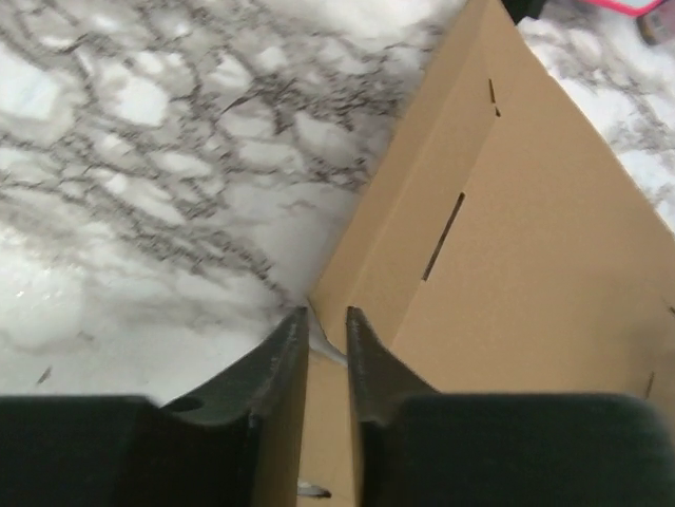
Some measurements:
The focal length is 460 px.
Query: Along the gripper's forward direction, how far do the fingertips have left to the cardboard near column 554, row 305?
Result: 9.7 centimetres forward.
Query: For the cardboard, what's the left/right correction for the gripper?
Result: Probably 15.1 centimetres to the right.
